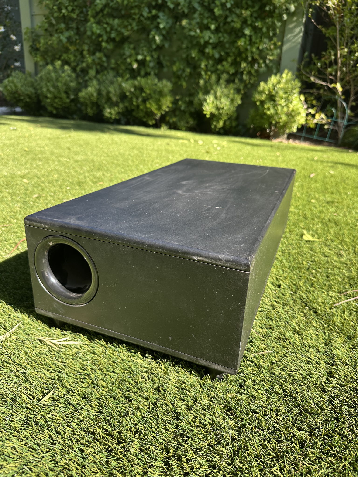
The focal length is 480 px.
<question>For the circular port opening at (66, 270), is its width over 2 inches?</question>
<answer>Yes.</answer>
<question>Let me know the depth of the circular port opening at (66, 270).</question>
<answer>27.3 inches.</answer>
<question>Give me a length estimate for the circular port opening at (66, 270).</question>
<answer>4.1 inches.</answer>
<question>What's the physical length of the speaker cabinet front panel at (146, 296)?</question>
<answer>10.1 inches.</answer>
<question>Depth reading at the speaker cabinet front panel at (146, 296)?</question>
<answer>22.1 inches.</answer>
